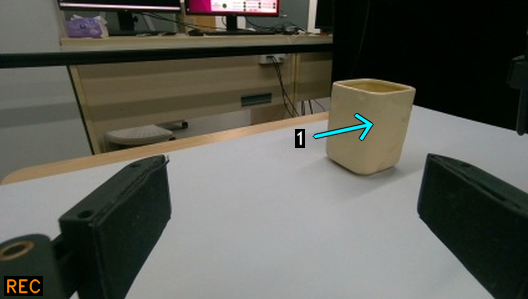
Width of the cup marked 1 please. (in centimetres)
I'd say 9.8 cm.
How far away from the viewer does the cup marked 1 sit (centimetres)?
It's 31.6 cm away.
